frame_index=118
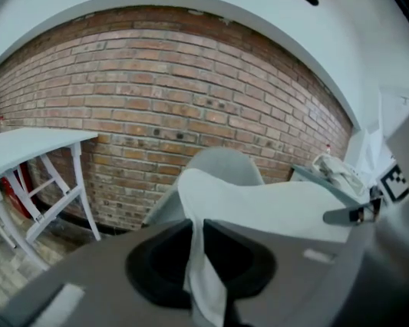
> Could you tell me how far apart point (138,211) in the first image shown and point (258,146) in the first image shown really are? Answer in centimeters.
81.8 centimetres.
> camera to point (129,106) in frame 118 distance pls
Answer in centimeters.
42.6 centimetres.
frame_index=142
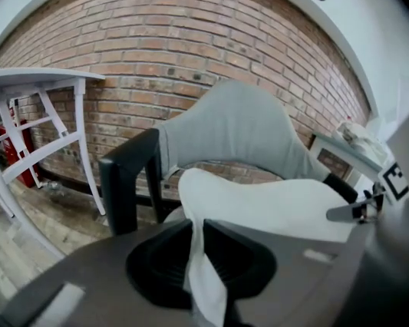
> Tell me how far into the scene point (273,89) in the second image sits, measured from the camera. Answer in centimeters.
47.2 centimetres.
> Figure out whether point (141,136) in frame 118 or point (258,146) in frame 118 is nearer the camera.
Point (141,136) in frame 118.
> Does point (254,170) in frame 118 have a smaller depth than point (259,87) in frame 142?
No.
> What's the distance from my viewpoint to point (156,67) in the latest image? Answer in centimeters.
37.1 centimetres.
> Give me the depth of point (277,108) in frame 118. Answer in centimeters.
57.7 centimetres.
